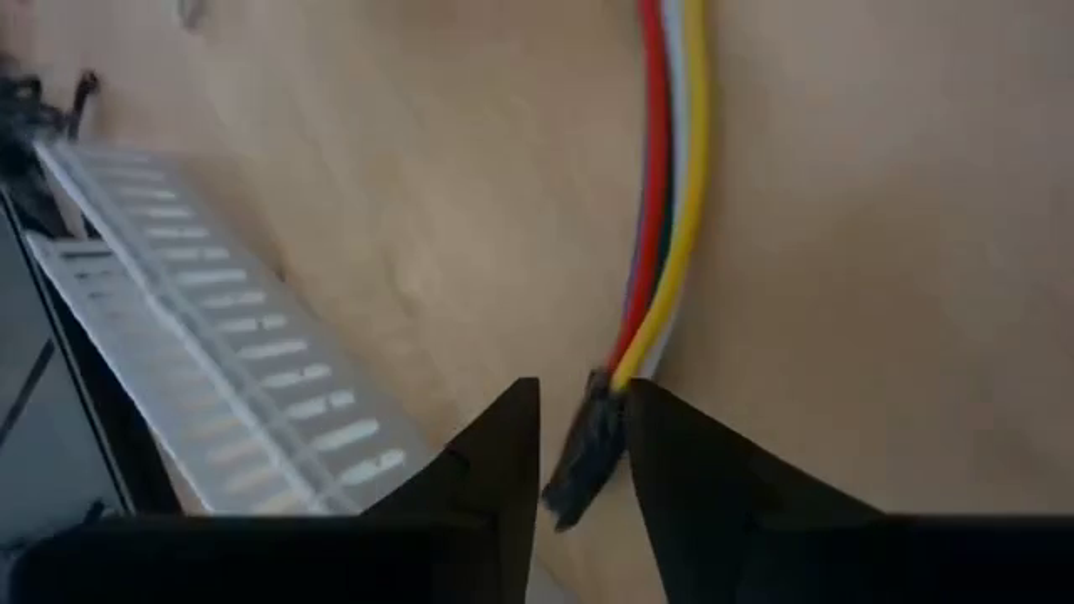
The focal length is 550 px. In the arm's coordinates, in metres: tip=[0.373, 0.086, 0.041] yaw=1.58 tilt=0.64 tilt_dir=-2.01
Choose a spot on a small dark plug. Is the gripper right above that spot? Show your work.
Small dark plug: pixel (578, 453)
Where the gripper would land: (660, 370)
Error right in the image: about -0.017 m
Error up in the image: about -0.022 m
Image right, in the arm's axes = (cos(yaw), sin(yaw)) = (cos(1.58), sin(1.58)) = (-0.009, 1.000)
Image up, in the arm's axes = (-sin(yaw), cos(yaw)) = (-1.000, -0.009)
Move = error right * image right + error up * image up = -0.017 * (-0.009, 1.000) + (-0.022) * (-1.000, -0.009) = (0.022, -0.017) m
New position = tip + move = (0.373, 0.086) + (0.022, -0.017) = (0.395, 0.069) m
Distance to move = sqrt(0.022^2 + (-0.017)^2) = 0.028 m
Lined up (within 0.02 m)? 0.028 >= 0.02, so no
